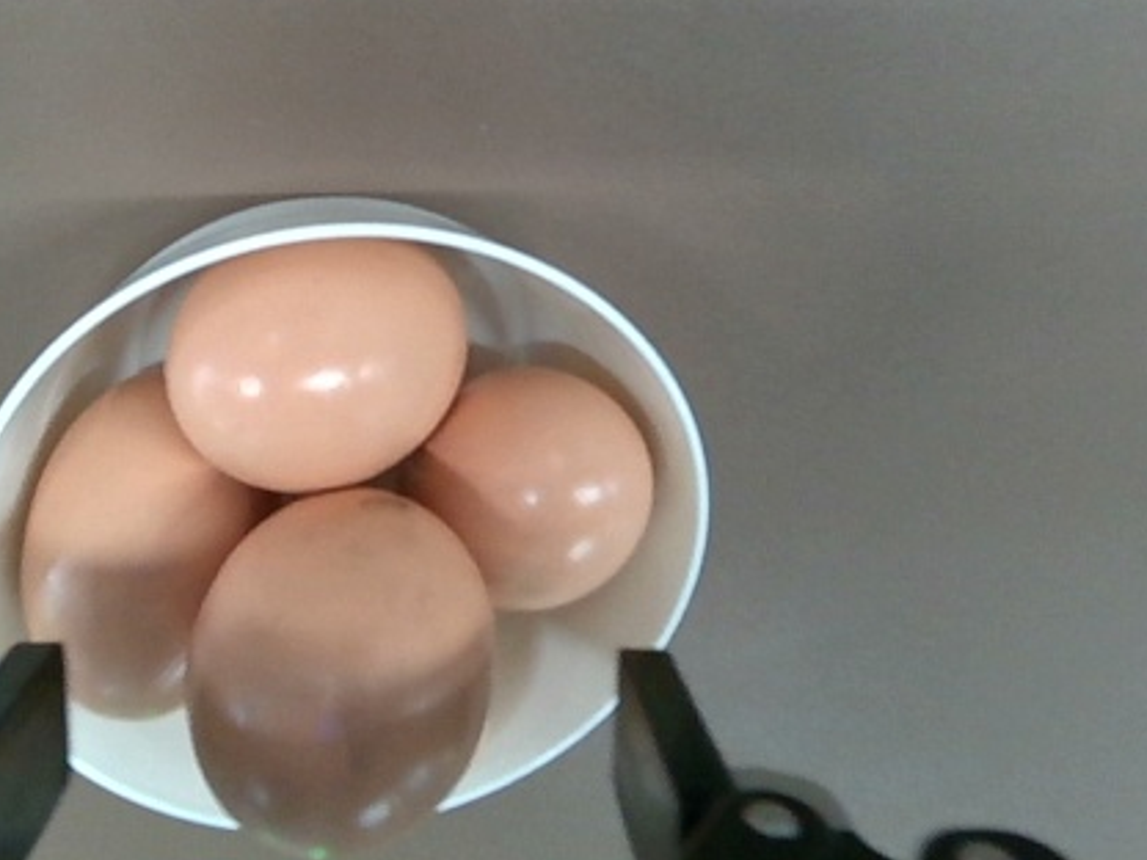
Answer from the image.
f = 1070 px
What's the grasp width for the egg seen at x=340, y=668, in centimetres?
4.5cm
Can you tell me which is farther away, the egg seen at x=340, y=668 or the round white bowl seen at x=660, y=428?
the round white bowl
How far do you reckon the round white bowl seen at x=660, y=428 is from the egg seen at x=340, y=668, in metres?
0.069m
